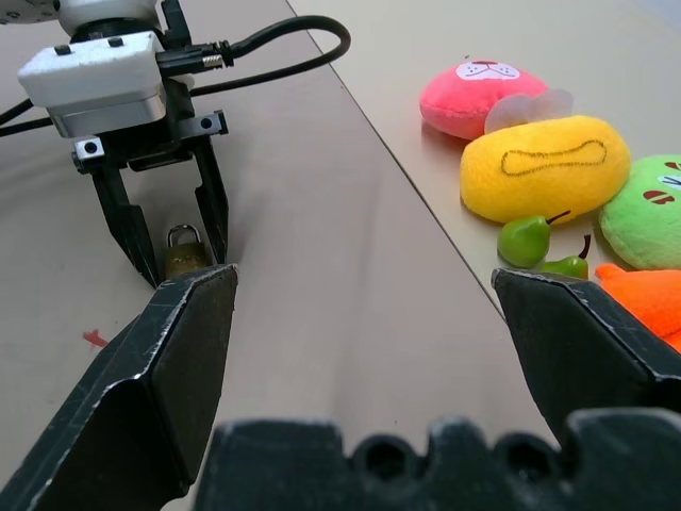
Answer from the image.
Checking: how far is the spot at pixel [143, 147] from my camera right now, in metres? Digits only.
0.206
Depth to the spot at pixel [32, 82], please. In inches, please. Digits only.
5.7
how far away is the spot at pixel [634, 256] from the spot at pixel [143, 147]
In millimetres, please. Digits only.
274
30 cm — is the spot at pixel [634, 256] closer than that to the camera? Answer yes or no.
Yes
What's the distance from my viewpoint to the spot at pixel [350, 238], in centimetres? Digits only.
25.8
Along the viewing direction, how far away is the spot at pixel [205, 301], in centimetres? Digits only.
7.9
